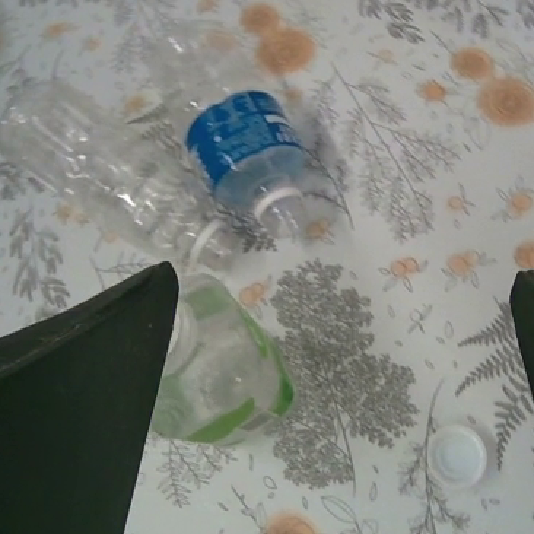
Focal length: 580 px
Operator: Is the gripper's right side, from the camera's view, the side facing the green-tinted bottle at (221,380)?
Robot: No.
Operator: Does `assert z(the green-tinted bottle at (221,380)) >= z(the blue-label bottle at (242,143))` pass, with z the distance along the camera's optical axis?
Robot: No.
